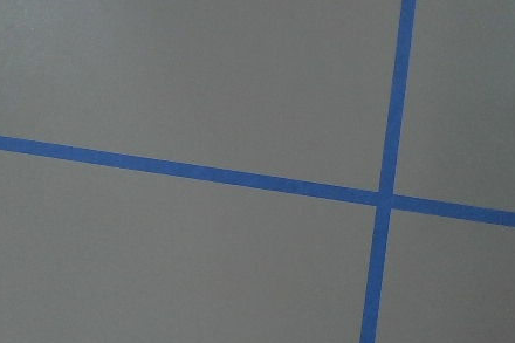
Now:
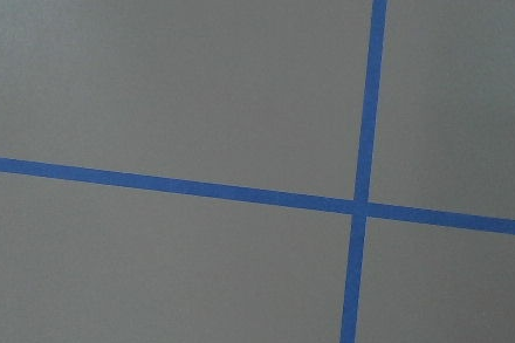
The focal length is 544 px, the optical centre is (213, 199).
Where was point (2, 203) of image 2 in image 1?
[23, 184]
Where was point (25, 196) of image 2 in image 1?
[46, 178]
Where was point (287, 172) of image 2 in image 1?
[311, 162]
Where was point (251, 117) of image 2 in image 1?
[276, 105]
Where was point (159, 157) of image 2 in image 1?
[182, 143]
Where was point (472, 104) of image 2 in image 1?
[501, 98]
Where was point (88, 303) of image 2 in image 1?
[106, 288]
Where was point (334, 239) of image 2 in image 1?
[357, 230]
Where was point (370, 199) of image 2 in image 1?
[395, 191]
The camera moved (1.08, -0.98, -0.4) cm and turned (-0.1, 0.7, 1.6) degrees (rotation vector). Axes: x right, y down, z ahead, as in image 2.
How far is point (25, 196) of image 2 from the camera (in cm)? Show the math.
Same point in image 1: (46, 178)
Lens distortion: small
Without the rotation = (46, 178) rotated by (0.1, -0.7, -1.6) degrees = (38, 182)
Shift in y = 182 - 196 = -14 px
Pixels from centre = 182 - 199 = -17 px
Depth = (focal length × move down - pixels from centre × move ahead) / shift = (544 × (-0.98) - (-17) × (-0.4)) / (-14) = (-533.12 - 6.8) / (-14) = -539.92 / (-14) = 38.6 cm
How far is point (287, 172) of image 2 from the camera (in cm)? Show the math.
Same point in image 1: (311, 162)
Lens distortion: small
Without the rotation = (311, 162) rotated by (0.1, -0.7, -1.6) degrees = (303, 159)
Shift in x = 303 - 287 = 16 px
Pixels from centre = 303 - 213 = 90 px
Depth = (focal length × move right - pixels from centre × move ahead) / shift = (544 × 1.08 - 90 × (-0.4)) / 16 = (587.52 - (-36)) / 16 = 623.52 / 16 = 39.0 cm
